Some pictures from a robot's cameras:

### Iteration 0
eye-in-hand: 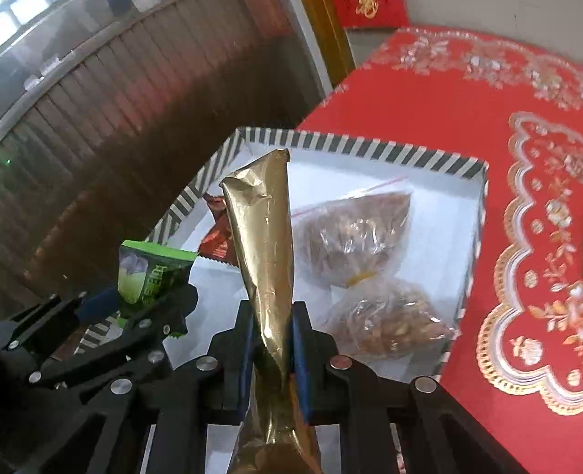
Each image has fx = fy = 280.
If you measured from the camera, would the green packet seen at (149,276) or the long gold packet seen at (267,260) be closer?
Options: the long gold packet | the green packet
the long gold packet
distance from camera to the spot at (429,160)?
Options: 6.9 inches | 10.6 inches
6.9 inches
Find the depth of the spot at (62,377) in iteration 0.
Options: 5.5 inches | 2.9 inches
2.9 inches
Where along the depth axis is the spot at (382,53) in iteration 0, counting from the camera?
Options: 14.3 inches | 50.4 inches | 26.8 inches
14.3 inches

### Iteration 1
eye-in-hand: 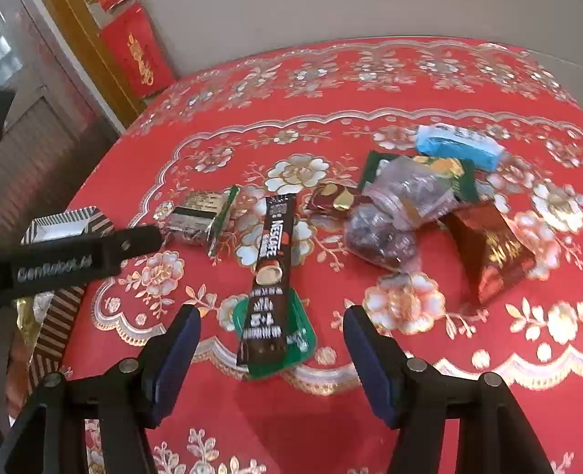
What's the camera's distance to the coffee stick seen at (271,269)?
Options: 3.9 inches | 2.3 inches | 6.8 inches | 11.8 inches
6.8 inches
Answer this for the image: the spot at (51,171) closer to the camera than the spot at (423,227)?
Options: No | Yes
No
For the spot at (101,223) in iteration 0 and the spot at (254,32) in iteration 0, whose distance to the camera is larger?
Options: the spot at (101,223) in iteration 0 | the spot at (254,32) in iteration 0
the spot at (254,32) in iteration 0
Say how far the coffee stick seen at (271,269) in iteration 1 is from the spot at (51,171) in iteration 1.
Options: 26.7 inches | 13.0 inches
26.7 inches
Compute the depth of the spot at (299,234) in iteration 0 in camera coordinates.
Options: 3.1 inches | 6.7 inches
6.7 inches
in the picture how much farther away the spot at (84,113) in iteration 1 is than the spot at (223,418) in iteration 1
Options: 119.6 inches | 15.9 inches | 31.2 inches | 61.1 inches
15.9 inches
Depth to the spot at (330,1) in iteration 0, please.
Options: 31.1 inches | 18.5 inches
18.5 inches
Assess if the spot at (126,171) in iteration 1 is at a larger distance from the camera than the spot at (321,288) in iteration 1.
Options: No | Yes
Yes
